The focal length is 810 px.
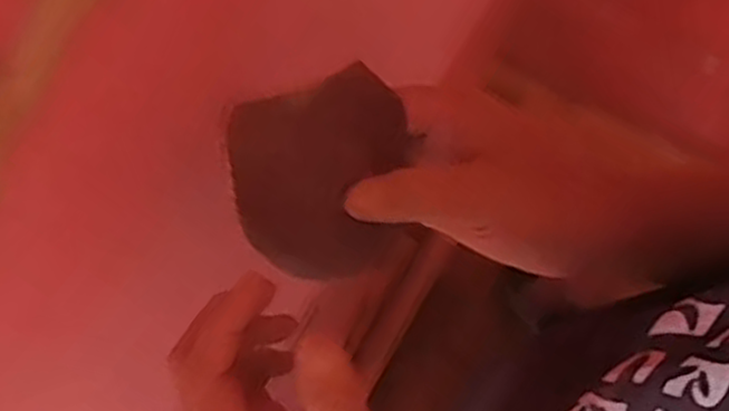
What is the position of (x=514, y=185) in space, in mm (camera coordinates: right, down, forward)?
(65, -8, 353)

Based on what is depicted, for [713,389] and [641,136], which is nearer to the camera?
[713,389]

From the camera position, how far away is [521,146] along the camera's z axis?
1.168 feet

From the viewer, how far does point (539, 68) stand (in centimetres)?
153.6

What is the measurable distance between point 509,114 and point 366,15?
1277mm

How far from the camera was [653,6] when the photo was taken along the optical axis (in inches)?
51.05

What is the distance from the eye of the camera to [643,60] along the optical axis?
141.1 cm

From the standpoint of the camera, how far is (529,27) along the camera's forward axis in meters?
1.465

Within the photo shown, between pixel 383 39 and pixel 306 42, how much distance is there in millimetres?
153

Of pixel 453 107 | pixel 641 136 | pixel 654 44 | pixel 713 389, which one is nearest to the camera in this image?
pixel 713 389

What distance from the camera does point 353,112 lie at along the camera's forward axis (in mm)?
355

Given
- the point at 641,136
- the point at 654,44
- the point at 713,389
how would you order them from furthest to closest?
the point at 641,136 > the point at 654,44 > the point at 713,389

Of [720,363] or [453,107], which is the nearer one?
[720,363]

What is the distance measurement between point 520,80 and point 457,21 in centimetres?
16.9

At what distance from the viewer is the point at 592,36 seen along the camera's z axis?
142.1 cm

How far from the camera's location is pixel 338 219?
0.365 m

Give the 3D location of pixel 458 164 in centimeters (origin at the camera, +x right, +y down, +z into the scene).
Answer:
(4.1, -1.8, 35.6)

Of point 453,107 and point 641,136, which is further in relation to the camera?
point 641,136

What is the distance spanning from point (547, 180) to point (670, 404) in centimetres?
10.7

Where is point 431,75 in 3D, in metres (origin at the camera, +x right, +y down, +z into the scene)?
(0.135, -0.259, 1.646)

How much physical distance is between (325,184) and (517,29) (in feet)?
3.931

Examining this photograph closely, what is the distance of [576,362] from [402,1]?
1234 mm

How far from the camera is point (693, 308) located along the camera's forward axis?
1.124 ft
